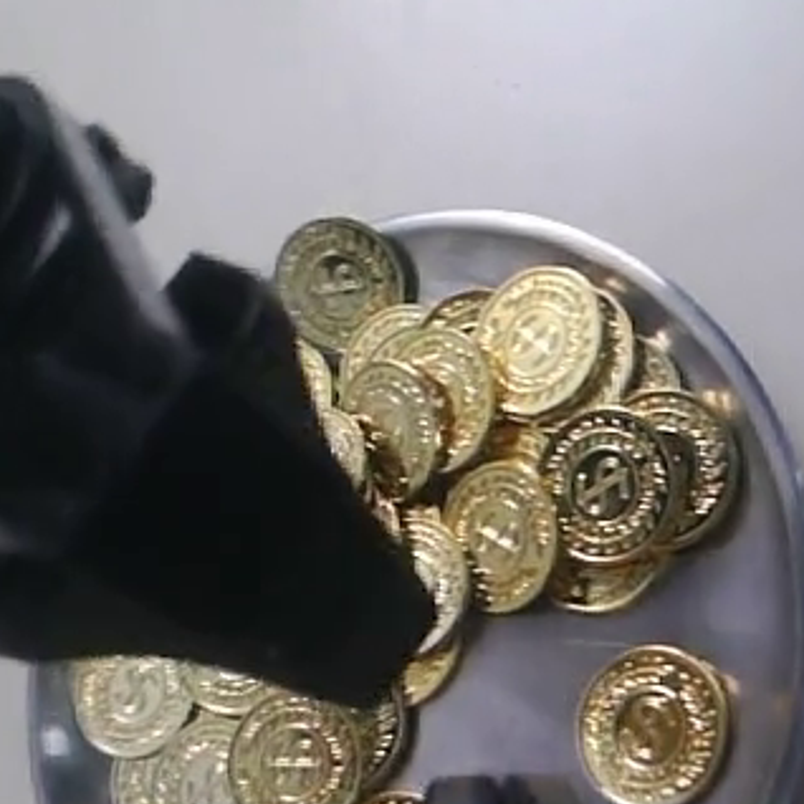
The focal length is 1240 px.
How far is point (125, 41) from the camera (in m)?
0.389
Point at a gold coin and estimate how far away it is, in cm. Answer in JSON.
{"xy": [651, 719], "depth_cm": 25.9}
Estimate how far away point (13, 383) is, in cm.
12.7
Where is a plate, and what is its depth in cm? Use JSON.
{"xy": [742, 600], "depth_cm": 25.7}
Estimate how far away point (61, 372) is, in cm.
13.1
